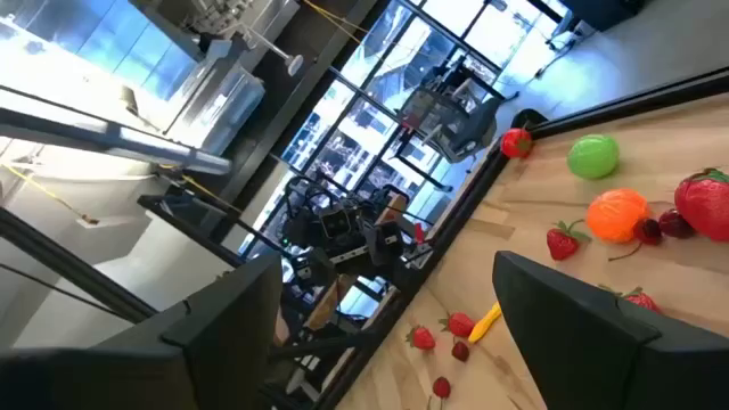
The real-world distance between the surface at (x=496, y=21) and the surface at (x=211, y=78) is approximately 3.32 meters.
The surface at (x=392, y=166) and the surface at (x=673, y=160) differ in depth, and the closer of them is the surface at (x=673, y=160).
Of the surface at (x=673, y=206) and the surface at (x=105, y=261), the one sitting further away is the surface at (x=105, y=261).
